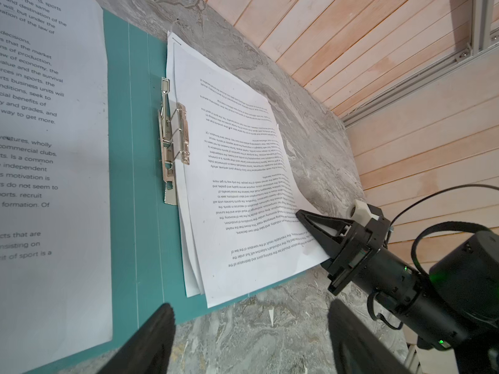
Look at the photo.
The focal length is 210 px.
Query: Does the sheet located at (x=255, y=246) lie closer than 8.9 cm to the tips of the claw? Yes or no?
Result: no
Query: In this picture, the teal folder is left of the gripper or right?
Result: left
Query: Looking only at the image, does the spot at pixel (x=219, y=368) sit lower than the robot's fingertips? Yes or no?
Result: yes
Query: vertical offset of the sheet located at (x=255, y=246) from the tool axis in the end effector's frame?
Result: down: 9.5 cm
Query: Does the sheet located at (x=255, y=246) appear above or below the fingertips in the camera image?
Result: above
